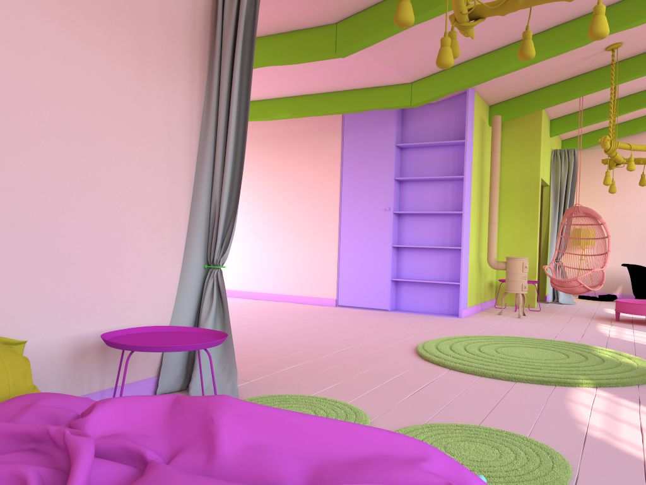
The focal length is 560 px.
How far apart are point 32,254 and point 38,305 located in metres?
0.25

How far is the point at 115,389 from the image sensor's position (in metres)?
2.85

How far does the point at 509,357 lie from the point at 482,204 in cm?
407

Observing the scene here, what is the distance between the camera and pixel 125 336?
2.79 meters

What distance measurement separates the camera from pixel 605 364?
4389 mm

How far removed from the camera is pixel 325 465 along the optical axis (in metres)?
1.37

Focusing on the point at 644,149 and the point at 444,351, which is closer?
the point at 444,351

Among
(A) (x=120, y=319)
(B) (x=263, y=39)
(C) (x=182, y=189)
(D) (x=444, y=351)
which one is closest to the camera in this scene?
(A) (x=120, y=319)

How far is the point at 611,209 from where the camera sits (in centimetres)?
1138

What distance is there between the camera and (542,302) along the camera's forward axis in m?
9.96

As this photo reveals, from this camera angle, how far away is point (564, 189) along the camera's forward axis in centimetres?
1001

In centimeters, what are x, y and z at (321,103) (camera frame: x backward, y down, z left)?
(-748, -194, 2)

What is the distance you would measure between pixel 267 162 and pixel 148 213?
227 inches

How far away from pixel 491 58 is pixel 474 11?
3025 mm

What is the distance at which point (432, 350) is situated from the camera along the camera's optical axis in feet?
15.5

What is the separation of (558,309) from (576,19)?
4.59 metres

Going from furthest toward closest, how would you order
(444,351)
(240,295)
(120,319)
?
1. (240,295)
2. (444,351)
3. (120,319)

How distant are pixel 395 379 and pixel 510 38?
425cm

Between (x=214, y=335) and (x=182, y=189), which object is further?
(x=182, y=189)

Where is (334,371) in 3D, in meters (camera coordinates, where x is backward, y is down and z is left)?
(-4.07, 0.89, -0.08)

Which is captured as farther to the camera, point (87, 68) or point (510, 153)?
point (510, 153)

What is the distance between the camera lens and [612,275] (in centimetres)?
1136

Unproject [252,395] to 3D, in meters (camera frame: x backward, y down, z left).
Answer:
(-3.36, 0.88, 0.43)
